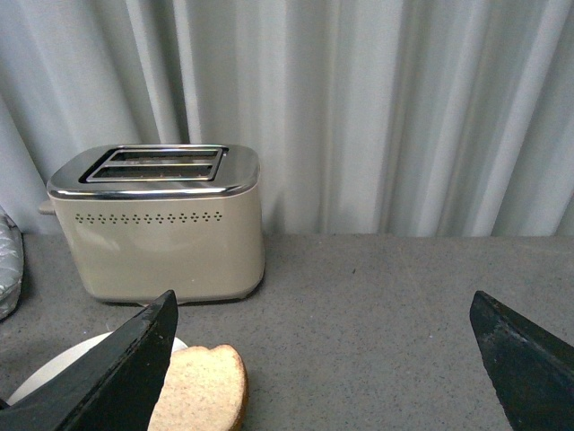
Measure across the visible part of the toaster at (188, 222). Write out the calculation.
Physical size ≈ 23.8 cm
Endpoints: (62, 227), (260, 220)
Size in the image = √((260 - 62)² + (227 - 220)²) = 198 px
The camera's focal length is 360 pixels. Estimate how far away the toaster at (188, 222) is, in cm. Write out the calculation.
Distance = focal length · physical size / size in the image = 360 · 23.8 / 198 = 43.3 cm
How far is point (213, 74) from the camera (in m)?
0.561
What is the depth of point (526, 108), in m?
0.532
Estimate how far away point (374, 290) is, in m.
0.526
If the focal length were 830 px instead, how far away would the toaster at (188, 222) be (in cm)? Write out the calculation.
Distance = focal length · physical size / size in the image = 830 · 23.8 / 198 = 99.8 cm
